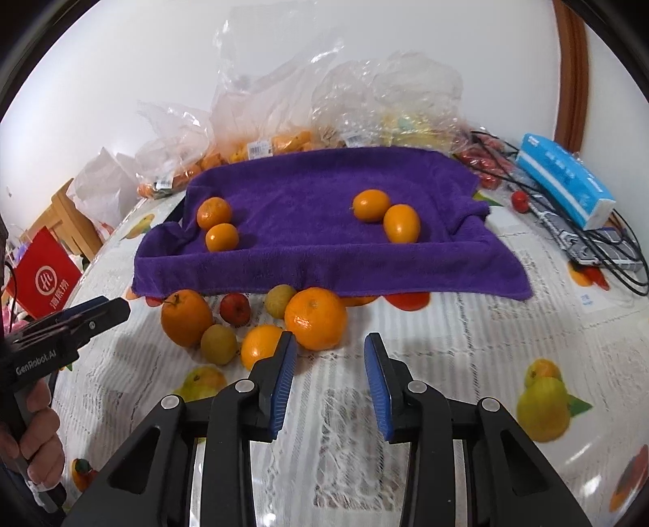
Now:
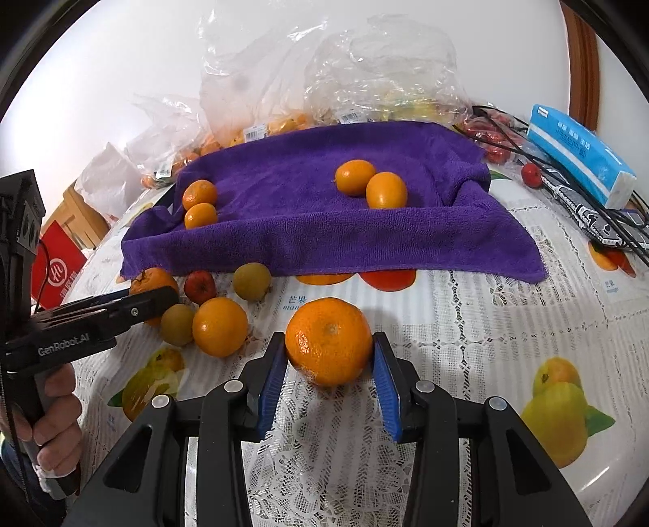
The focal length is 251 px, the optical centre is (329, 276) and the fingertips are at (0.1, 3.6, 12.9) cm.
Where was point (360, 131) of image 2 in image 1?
[367, 156]
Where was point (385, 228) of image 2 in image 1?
[409, 259]
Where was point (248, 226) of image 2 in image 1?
[287, 254]
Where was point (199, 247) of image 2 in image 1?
[231, 269]
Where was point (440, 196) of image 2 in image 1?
[445, 225]
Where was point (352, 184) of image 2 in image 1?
[369, 213]
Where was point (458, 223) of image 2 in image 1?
[466, 255]
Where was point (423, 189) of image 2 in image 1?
[429, 217]
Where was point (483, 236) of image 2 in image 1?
[484, 264]
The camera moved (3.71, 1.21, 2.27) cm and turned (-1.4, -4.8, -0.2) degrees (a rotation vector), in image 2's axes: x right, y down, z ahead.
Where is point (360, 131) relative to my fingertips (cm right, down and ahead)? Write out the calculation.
Same point in image 1: (367, 156)
Lens distortion: large, but it has little effect on this depth
With the camera's turn undone = (367, 156) rotated by (1.4, 4.8, 0.2) degrees = (390, 146)
Parallax in x = 390 - 360 = 30 px
Pixels from centre = 390 - 329 = 61 px
Depth = (focal length * move right - pixels from centre * move ahead) / parallax = (251 * 3.71 - 61 * 2.27) / 30 = (931.21 - 138.47) / 30 = 792.74 / 30 = 26.4 cm
Right of the camera ≈ 3.8 cm
Down from the camera ≈ -17.4 cm
From the fingertips = (right, down, depth) - fingertips = (3.8, -17.4, 26.4) - (0.1, 3.6, 12.9) = (3.7, -21.0, 13.5) cm
Between the fingers? no
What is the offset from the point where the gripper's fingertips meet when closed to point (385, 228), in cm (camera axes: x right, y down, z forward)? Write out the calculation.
Same point in image 1: (409, 259)
Lens distortion: small
With the camera's turn undone = (409, 259) rotated by (1.4, 4.8, 0.2) degrees = (433, 253)
Parallax in x = 433 - 385 = 48 px
Pixels from centre = 433 - 329 = 104 px
Depth = (focal length * move right - pixels from centre * move ahead) / parallax = (251 * 3.71 - 104 * 2.27) / 48 = (931.21 - 236.08) / 48 = 695.13 / 48 = 14.5 cm
Right of the camera ≈ 3.4 cm
Down from the camera ≈ -2.9 cm
From the fingertips = (right, down, depth) - fingertips = (3.4, -2.9, 14.5) - (0.1, 3.6, 12.9) = (3.3, -6.5, 1.6) cm
Between the fingers? no
